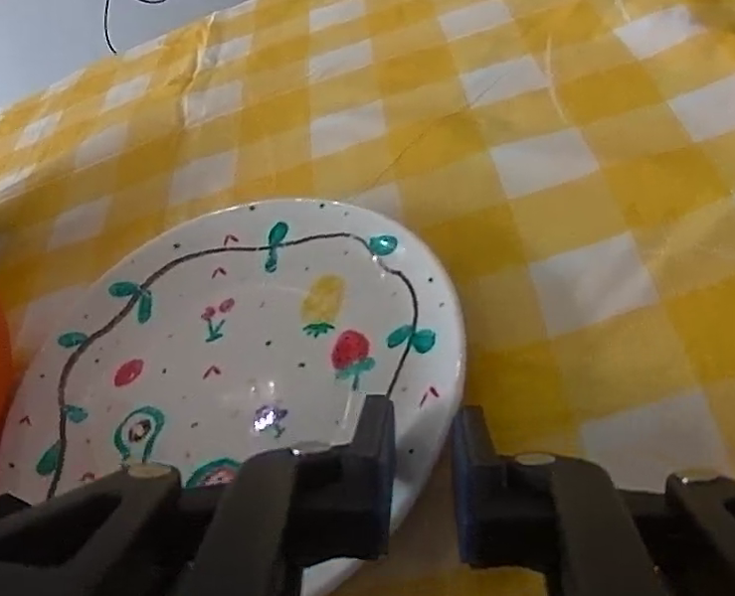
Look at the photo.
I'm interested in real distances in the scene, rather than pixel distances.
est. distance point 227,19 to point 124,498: 35.1 cm
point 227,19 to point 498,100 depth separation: 13.3 cm
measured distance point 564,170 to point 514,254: 3.6 cm
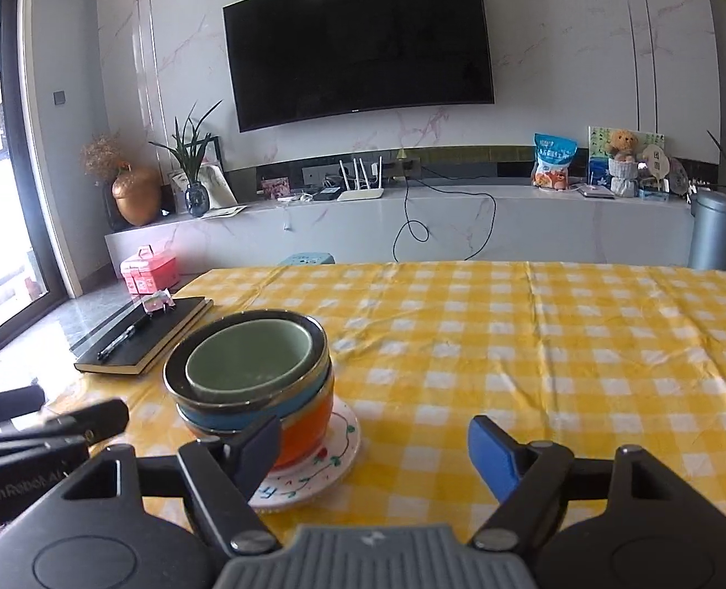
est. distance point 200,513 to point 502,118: 180.1 cm
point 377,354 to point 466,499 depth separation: 19.0 cm
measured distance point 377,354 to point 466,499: 21.4 cm
